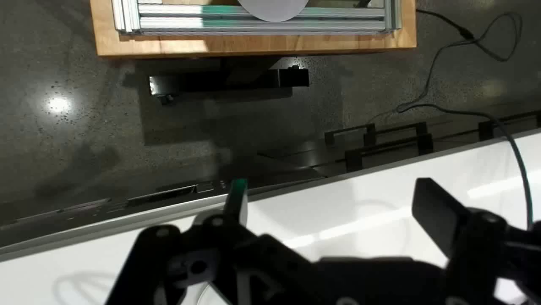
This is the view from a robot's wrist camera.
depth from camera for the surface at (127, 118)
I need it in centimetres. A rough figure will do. Maybe 126 centimetres.
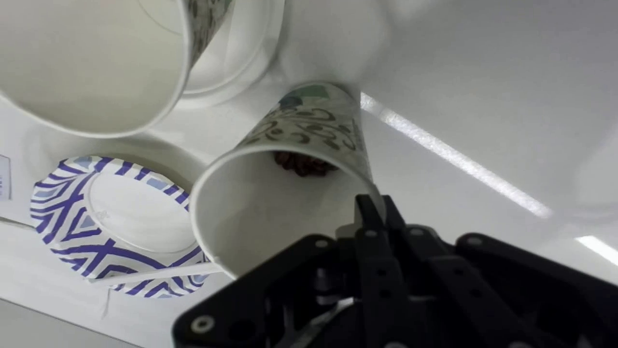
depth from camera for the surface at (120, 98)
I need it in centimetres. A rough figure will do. Maybe 15 centimetres.
